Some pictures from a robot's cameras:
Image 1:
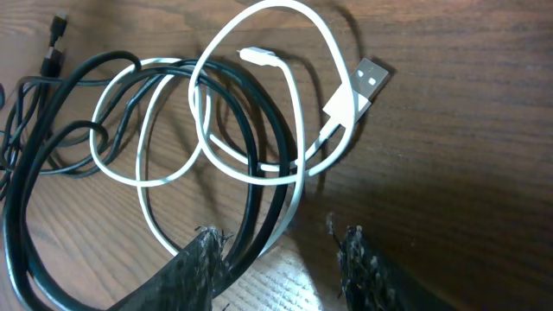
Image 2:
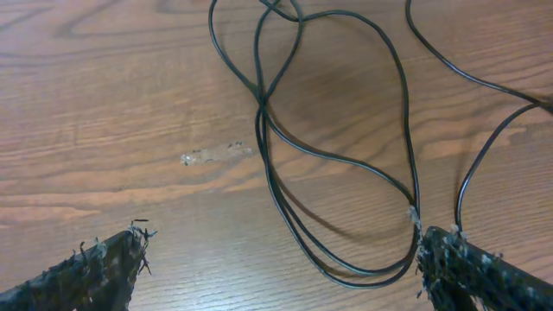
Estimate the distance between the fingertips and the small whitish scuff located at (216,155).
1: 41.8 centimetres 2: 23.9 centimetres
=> 2: 23.9 centimetres
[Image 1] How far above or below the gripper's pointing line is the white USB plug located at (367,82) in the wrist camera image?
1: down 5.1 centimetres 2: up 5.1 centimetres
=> 2: up 5.1 centimetres
